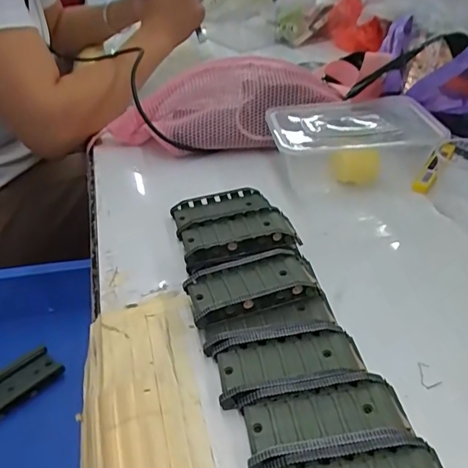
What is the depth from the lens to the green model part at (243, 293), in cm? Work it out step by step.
Edge pixels: (191, 302), (309, 264)
True size parallel to the image plane: about 9.5 cm
Apparent size = sqrt((309 - 191)^2 + (302 - 264)^2) = 124 px
Focal length: about 490 px
Depth = focal length * true size / apparent size = 490 * 9.5 / 124 = 37.5 cm
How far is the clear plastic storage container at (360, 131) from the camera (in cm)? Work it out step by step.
Edge pixels: (279, 151), (451, 134)
True size parallel to the image plane: about 18.5 cm
Apparent size = sqrt((451 - 279)^2 + (151 - 134)^2) = 173 px
Depth = focal length * true size / apparent size = 490 * 18.5 / 173 = 52.4 cm
